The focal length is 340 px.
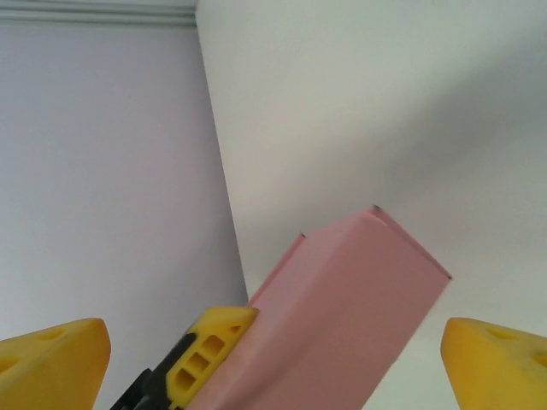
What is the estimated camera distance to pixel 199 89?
796 mm

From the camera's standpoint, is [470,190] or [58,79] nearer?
[470,190]

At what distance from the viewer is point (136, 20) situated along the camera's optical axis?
742 mm

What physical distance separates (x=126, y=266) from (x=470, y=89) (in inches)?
28.23

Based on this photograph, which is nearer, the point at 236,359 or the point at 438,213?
the point at 236,359

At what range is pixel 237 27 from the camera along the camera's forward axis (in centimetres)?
50.5

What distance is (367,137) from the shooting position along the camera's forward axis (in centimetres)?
28.0

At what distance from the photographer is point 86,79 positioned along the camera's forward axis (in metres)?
0.713

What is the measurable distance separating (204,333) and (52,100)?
0.717m

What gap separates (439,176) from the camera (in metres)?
0.221

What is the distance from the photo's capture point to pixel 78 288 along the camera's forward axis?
0.689m

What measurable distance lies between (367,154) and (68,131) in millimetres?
668

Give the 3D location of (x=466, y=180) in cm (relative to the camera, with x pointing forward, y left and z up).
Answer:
(20.3, -11.7, 1.5)

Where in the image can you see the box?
(342,316)

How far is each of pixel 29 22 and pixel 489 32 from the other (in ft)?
2.776

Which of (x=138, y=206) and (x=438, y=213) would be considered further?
(x=138, y=206)

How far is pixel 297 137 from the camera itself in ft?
1.286

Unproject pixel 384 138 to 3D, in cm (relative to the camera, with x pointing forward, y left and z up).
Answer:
(26.2, -8.6, 5.2)
